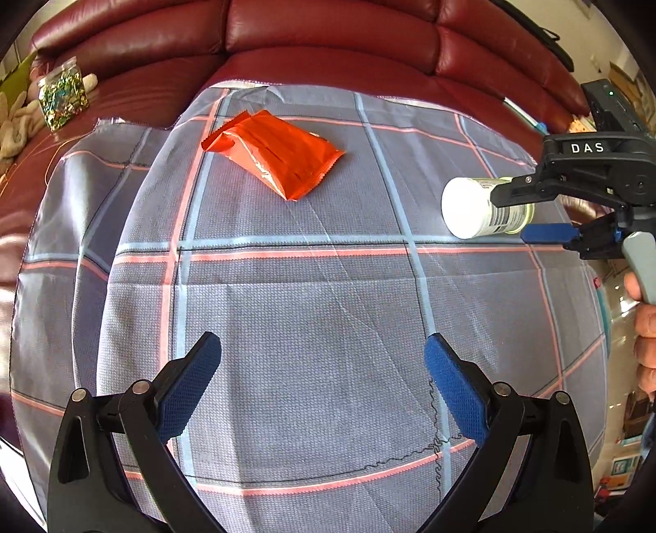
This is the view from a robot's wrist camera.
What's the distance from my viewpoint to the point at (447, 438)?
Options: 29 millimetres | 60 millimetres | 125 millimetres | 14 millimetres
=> 125 millimetres
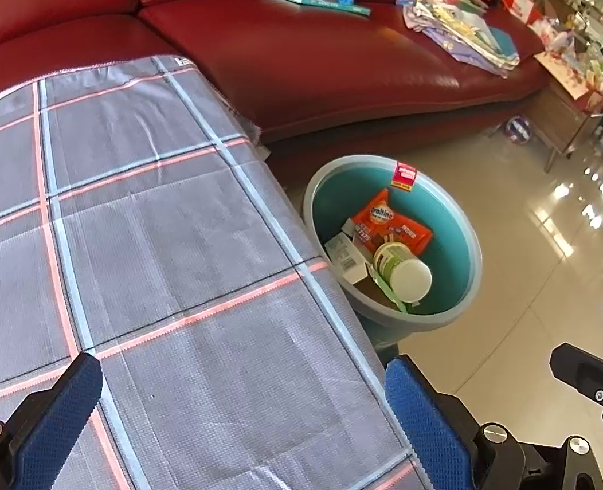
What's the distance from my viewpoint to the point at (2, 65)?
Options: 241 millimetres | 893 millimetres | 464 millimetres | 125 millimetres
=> 464 millimetres
